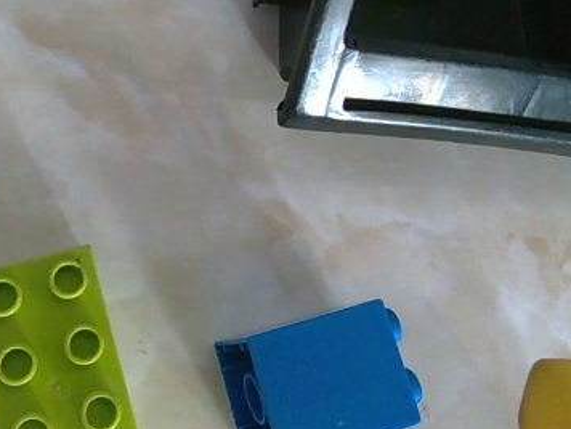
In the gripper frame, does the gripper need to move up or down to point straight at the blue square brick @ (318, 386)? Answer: down
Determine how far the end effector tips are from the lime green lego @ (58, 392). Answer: 67 mm
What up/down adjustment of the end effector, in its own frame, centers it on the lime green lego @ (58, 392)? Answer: down by 42 mm
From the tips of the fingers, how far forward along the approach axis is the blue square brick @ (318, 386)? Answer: 44 mm
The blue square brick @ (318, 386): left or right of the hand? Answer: right
